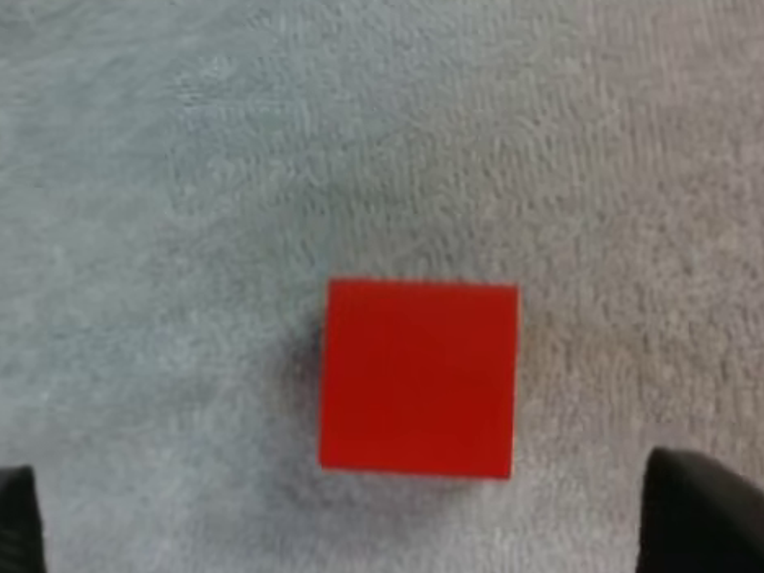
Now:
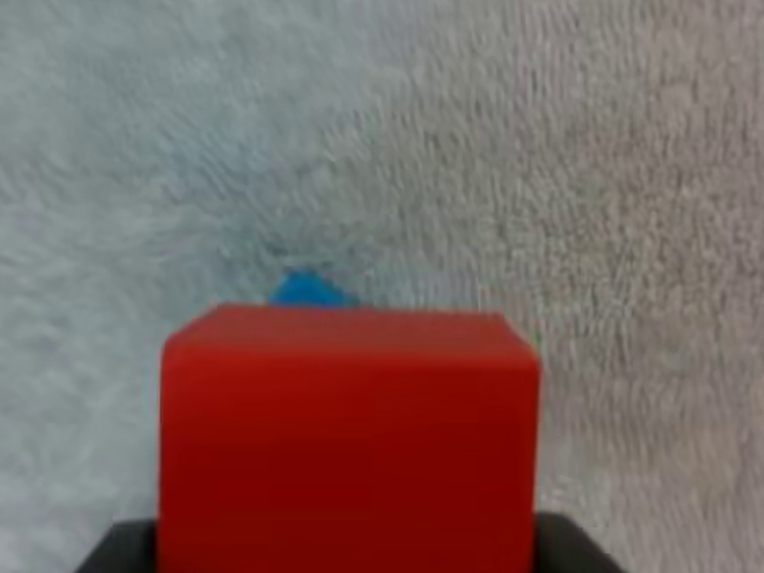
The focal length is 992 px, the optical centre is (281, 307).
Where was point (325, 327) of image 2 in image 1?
moved
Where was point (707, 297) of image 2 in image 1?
out of view
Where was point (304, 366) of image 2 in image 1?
moved
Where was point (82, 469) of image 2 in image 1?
out of view
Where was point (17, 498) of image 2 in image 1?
out of view
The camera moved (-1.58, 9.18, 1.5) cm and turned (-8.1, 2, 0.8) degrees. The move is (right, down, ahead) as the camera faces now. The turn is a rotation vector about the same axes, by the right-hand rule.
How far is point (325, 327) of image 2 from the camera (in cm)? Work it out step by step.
In image 1: it moved, so can't triangulate
Depth: about 11.8 cm
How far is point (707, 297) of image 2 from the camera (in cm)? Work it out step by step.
In image 1: out of view, so can't triangulate
Depth: about 23.9 cm
